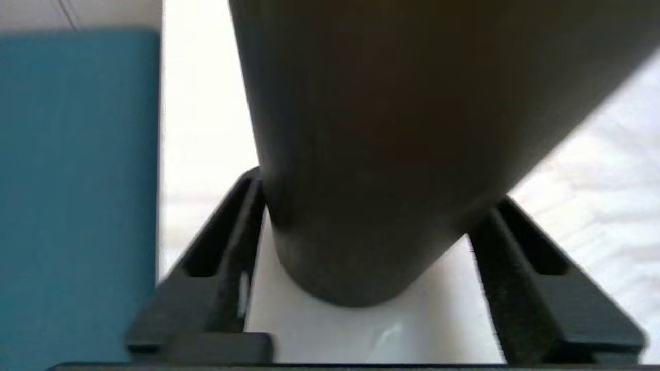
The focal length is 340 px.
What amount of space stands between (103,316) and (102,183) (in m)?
0.203

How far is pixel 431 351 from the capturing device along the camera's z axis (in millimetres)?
114

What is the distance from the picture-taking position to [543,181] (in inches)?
6.80

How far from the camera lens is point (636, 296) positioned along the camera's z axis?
13.6cm

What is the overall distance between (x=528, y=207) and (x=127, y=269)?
16.94 inches

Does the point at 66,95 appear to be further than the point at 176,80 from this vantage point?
Yes

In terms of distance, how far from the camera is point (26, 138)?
522 mm

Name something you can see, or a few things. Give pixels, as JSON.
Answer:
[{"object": "cup", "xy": [382, 154]}]

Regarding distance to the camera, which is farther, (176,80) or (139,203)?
(139,203)

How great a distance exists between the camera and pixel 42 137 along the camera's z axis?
0.526m

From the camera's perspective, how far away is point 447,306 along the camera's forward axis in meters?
0.124

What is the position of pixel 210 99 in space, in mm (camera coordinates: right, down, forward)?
(-66, -49, 184)

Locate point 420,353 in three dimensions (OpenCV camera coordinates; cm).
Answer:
(3.0, 5.5, 11.3)

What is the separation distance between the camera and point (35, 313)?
365 millimetres

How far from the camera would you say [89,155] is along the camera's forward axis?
51.2 cm

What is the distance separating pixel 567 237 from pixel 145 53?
31.56 inches

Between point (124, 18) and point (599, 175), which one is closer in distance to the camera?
point (599, 175)

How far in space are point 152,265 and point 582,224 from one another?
0.432 meters
